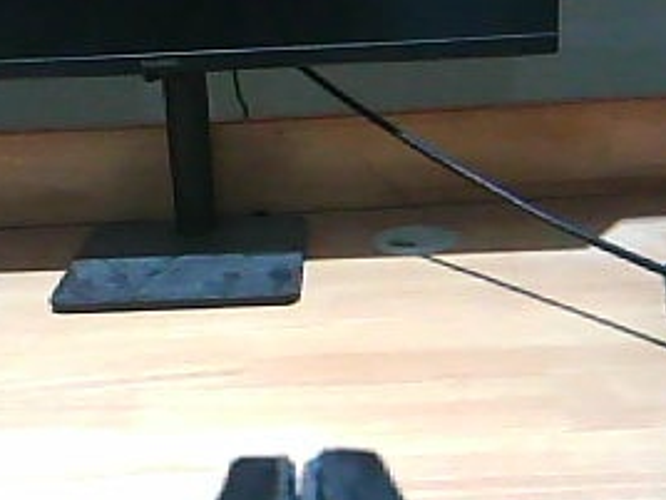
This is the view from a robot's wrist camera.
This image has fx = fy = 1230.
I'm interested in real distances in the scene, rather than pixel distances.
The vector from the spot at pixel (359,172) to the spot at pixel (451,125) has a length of 0.09 m.
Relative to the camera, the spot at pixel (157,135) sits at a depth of 1.00 m.
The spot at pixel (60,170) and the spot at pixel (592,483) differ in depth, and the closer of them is the spot at pixel (592,483).
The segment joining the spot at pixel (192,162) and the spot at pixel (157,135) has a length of 0.08 m.
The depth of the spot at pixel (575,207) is 1.00 m.
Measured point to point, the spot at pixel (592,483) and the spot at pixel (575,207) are 0.43 m apart.
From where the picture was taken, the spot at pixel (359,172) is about 1.02 m away.
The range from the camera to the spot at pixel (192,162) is 0.94 m.
